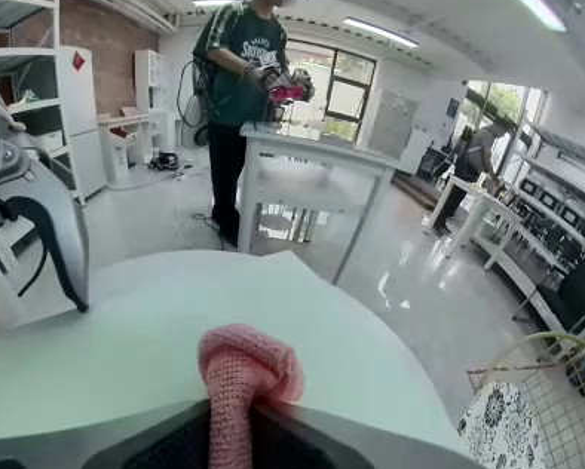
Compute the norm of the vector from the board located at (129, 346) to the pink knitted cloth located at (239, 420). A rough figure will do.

approx 3 inches

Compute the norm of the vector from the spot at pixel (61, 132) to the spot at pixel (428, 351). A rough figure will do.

approx 120 inches

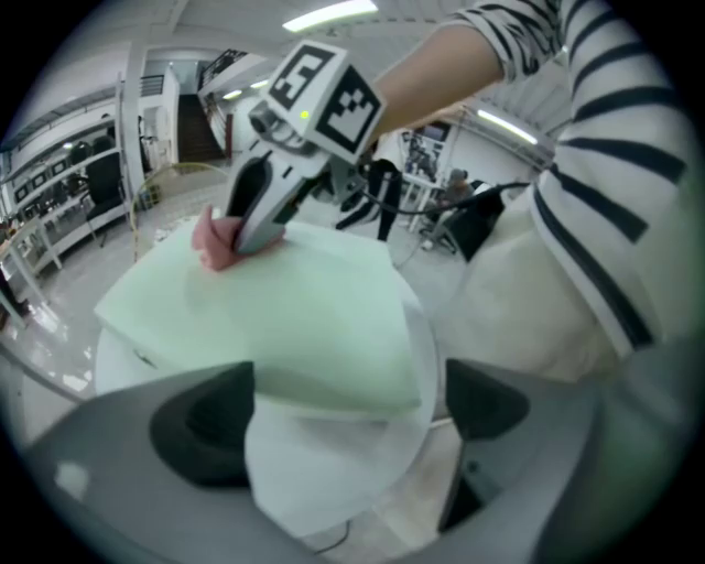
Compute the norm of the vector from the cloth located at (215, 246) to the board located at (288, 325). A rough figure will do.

approx 4 inches

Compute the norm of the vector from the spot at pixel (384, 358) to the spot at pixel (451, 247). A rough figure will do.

approx 109 inches

